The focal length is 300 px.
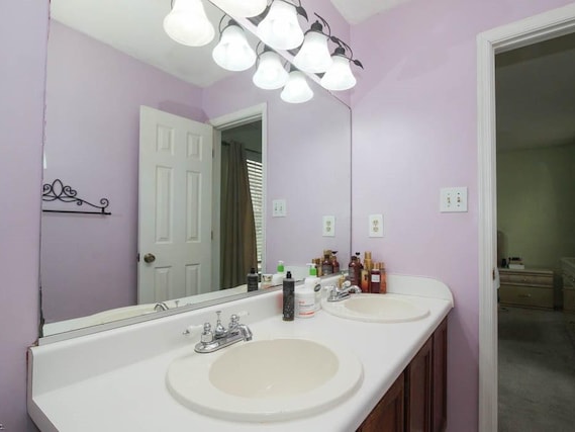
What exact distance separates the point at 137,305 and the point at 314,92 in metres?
1.33

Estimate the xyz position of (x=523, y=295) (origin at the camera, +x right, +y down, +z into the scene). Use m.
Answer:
(3.35, 1.13, 4.28)

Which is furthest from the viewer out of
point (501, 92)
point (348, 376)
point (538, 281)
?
point (538, 281)

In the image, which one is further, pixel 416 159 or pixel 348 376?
pixel 416 159

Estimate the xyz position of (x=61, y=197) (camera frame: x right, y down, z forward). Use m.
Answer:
(-0.54, -0.04, 0.73)

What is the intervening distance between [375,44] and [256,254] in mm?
1365

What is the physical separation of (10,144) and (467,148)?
63.6 inches

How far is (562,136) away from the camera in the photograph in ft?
13.1

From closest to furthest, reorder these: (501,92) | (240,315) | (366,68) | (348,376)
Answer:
(348,376), (240,315), (366,68), (501,92)

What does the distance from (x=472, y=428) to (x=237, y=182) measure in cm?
151

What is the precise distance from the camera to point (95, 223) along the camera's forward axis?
0.82 metres

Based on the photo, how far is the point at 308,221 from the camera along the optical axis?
1618mm

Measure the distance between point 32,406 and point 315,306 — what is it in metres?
0.87

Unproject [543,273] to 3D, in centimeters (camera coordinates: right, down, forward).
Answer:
(354, 80, 418)

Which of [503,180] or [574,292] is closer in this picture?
[574,292]

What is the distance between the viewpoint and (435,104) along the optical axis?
151cm

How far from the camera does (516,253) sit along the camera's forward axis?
4.64 m

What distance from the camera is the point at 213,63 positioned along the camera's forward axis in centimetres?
110

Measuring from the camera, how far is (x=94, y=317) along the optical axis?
773mm

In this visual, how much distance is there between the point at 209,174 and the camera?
1109 millimetres

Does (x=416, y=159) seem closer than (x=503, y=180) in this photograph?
Yes

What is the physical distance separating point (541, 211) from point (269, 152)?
16.2ft

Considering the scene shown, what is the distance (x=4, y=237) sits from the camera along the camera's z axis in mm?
592
